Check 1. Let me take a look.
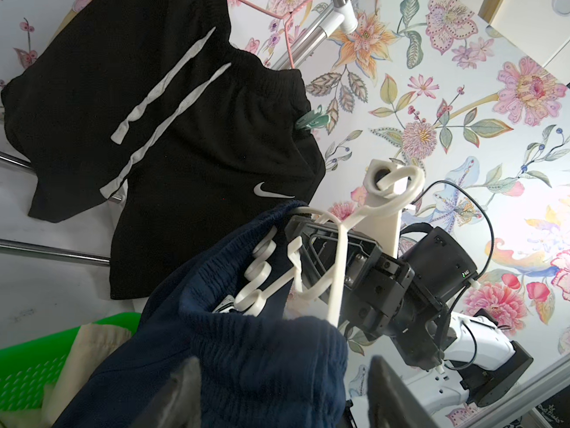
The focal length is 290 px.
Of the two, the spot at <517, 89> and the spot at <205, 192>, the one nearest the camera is the spot at <205, 192>.
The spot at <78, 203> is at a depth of 45 cm.
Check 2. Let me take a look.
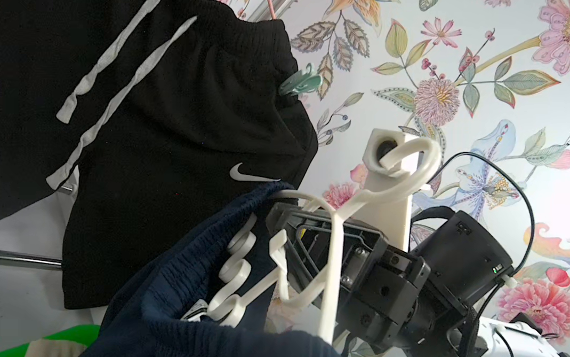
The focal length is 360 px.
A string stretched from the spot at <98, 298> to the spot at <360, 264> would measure 37 cm.
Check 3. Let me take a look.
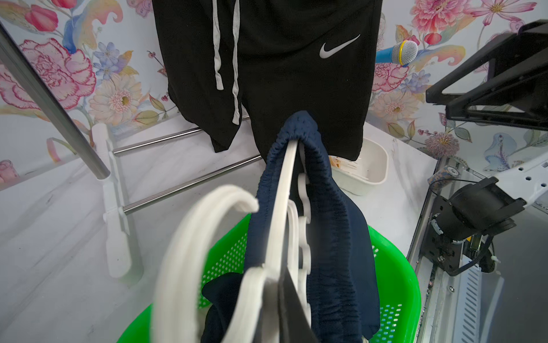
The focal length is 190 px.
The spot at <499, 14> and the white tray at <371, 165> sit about 44 cm from each other.
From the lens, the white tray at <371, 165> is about 56 cm away.
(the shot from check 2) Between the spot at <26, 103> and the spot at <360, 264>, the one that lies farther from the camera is the spot at <26, 103>.
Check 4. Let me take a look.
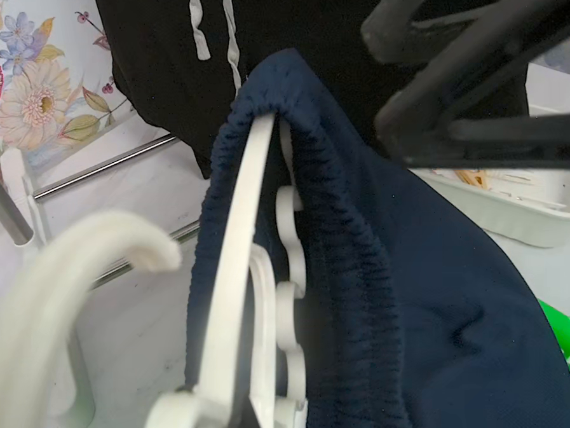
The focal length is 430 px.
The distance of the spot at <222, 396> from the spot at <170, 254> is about 4 cm.
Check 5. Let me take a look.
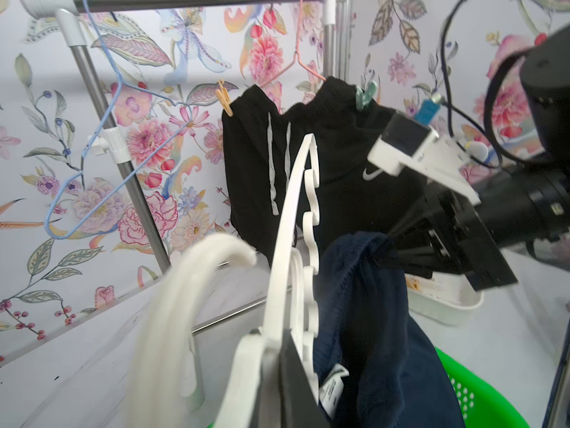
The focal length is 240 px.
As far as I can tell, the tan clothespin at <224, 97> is 53 cm from the camera.
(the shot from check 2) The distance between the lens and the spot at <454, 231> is 32 cm.
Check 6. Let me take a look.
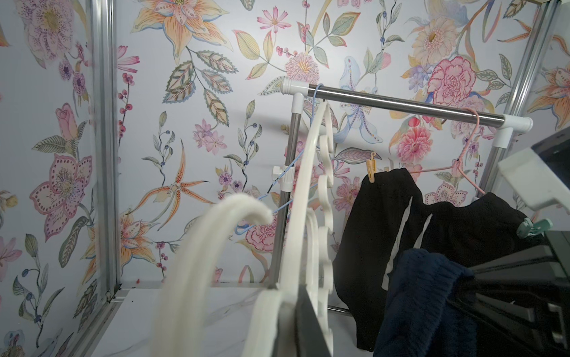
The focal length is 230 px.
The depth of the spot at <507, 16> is 69 cm.
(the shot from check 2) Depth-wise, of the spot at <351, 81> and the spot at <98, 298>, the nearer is the spot at <98, 298>.
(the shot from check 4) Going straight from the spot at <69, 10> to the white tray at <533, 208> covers 62 cm.
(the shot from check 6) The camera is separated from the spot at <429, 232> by 46 cm.
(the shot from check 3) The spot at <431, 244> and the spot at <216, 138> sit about 56 cm from each other.
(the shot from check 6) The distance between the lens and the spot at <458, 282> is 18 cm.
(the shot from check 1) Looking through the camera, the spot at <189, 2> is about 40 cm away.
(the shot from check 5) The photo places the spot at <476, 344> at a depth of 48 cm.
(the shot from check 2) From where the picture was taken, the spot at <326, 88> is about 91 cm away.
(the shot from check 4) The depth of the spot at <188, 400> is 8 cm.
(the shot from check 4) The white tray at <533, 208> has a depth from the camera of 47 cm.
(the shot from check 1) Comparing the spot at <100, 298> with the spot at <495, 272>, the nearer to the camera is the spot at <100, 298>.
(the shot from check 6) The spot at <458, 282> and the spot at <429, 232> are 32 cm apart.
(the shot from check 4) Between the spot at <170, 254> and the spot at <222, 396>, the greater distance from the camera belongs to the spot at <170, 254>.
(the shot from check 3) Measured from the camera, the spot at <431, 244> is 44 cm away.
